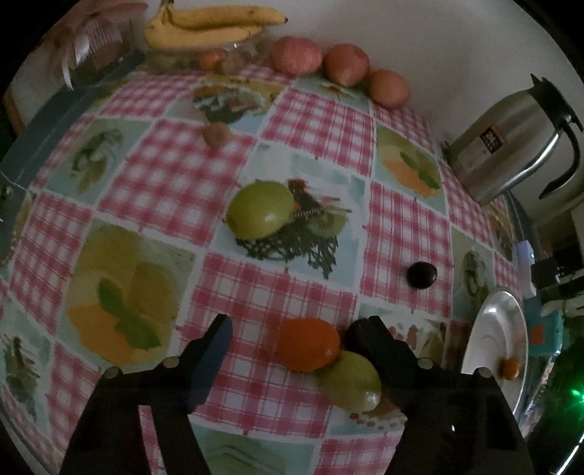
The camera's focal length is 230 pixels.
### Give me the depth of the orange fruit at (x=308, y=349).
Approximately 12.3 centimetres.

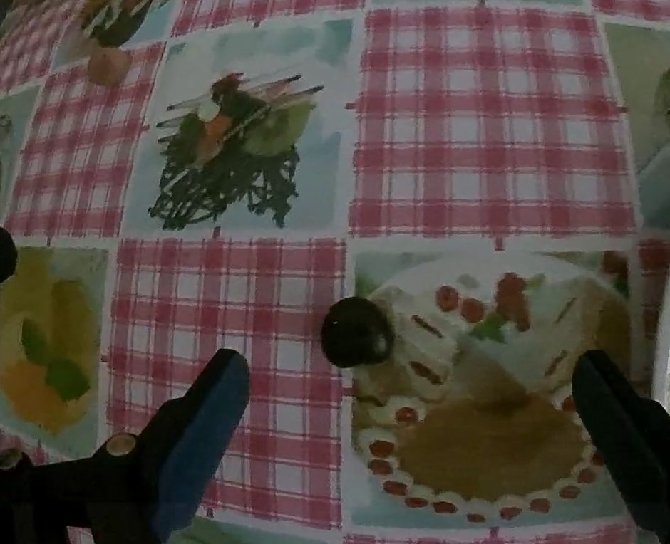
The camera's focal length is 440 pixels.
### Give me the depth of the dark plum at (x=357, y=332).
Approximately 15.4 centimetres.

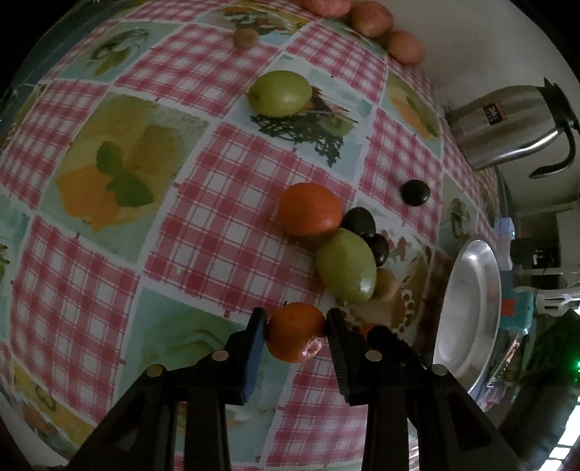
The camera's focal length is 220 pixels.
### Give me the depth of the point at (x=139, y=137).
Approximately 11.6 centimetres.

